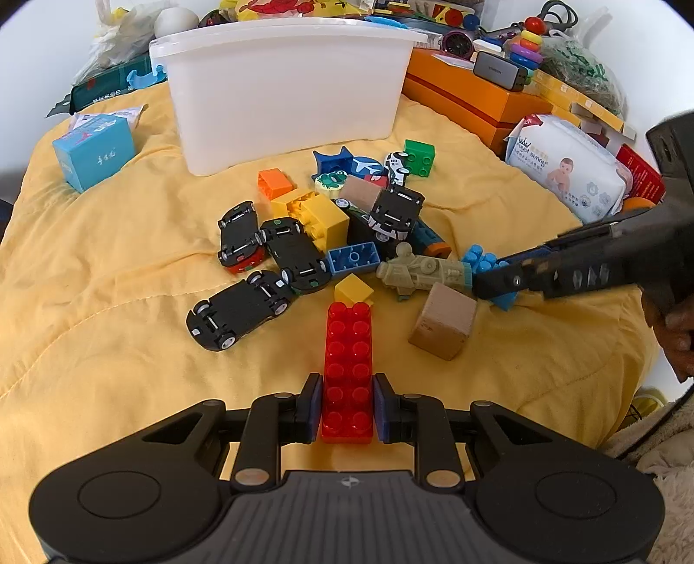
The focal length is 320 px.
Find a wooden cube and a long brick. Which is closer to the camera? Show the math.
Wooden cube: pixel (445, 321), depth ≈ 16.6 cm
Long brick: pixel (349, 369), depth ≈ 14.4 cm
Compare the depths: 14.4 < 16.6
Closer to the camera: long brick
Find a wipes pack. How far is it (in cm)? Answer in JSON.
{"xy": [568, 167], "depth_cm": 28.7}
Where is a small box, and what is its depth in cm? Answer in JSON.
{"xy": [93, 150], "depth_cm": 22.6}
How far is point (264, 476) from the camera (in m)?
0.061
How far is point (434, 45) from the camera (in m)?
0.426
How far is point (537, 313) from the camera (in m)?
0.204
